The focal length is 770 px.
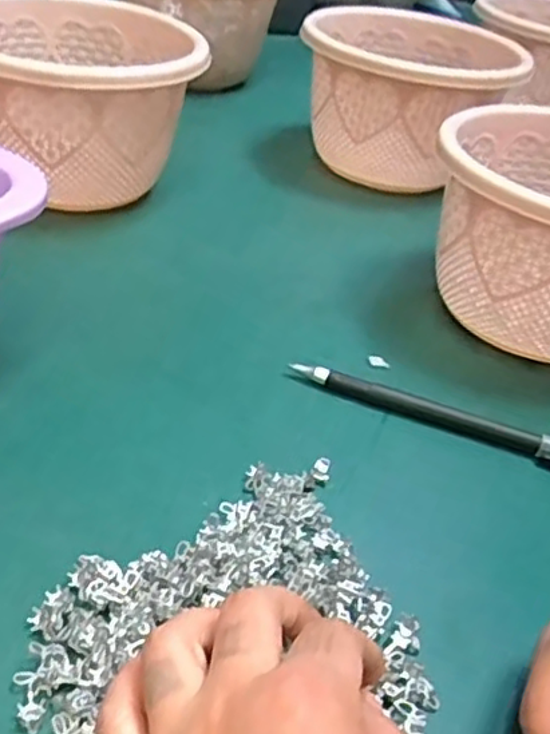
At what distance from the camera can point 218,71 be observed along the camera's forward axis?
25.45 inches

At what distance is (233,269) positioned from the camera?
0.430 metres

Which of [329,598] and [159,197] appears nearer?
[329,598]

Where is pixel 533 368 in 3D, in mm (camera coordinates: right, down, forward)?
(129, 2, 397)

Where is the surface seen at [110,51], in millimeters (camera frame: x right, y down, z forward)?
(-103, -194, 494)

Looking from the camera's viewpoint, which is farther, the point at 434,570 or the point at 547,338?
the point at 547,338

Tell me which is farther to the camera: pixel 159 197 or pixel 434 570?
pixel 159 197

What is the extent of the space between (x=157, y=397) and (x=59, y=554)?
9.9 centimetres

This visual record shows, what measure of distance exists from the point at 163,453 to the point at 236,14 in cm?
44.1

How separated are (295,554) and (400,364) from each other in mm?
142

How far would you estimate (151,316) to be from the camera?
1.241ft

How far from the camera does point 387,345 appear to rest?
0.387 m

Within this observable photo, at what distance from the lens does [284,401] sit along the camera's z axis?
0.343m

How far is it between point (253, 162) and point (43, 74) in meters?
0.195

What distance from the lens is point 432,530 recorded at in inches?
11.44

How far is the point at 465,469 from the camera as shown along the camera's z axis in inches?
12.81

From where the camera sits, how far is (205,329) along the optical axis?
381 mm

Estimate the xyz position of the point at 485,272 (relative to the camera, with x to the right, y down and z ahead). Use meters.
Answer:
(0.098, -0.043, 0.374)

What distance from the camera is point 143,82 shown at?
0.398 m

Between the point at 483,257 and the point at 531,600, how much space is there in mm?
167

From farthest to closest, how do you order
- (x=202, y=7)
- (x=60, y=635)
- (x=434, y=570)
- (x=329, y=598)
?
(x=202, y=7) > (x=434, y=570) > (x=329, y=598) > (x=60, y=635)

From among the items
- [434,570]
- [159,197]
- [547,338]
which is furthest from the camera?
[159,197]

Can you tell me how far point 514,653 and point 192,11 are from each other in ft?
1.722
